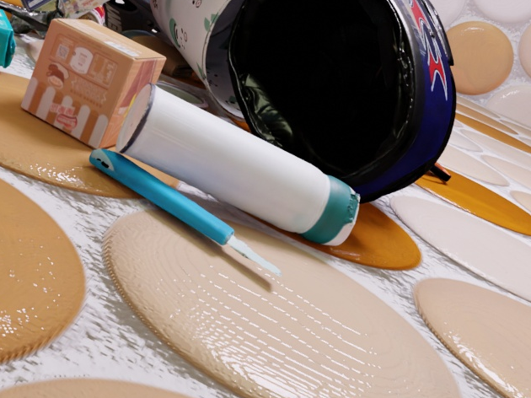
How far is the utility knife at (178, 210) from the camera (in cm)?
62.6
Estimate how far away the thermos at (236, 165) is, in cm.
68.9
